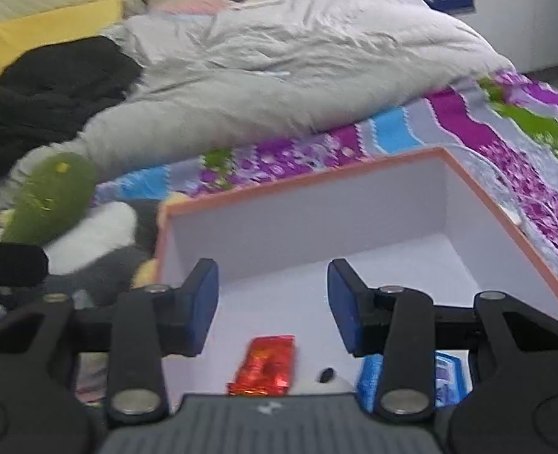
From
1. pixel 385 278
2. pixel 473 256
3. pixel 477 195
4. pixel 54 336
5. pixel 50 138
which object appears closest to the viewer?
pixel 54 336

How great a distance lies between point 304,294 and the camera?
0.498 metres

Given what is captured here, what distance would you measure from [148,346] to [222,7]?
4.183 ft

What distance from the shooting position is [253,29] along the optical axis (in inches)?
41.09

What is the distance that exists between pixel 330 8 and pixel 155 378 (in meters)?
1.245

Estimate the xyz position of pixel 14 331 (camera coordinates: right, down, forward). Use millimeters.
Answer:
(-50, 22, 76)

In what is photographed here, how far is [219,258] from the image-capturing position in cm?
50.9

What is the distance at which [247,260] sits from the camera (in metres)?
0.516

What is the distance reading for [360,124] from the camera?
709mm

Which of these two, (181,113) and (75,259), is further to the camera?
(181,113)

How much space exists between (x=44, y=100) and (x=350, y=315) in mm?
812

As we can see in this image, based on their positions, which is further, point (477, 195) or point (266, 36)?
point (266, 36)

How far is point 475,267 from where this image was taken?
0.447 metres

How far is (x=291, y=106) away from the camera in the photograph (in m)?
0.717

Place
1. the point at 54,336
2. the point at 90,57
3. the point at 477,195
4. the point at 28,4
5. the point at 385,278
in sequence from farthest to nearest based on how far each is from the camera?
the point at 28,4, the point at 90,57, the point at 385,278, the point at 477,195, the point at 54,336

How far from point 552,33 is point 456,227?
6.392ft

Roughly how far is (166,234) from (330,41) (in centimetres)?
67.9

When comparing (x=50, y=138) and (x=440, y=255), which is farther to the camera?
(x=50, y=138)

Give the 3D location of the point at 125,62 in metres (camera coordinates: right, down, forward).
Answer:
(-0.352, -0.367, 0.953)

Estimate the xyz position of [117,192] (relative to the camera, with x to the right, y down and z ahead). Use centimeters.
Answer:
(-24.7, -4.9, 67.0)

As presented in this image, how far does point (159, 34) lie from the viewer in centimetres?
104.9

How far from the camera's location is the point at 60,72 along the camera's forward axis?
3.006 ft

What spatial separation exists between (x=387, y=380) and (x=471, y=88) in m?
0.828
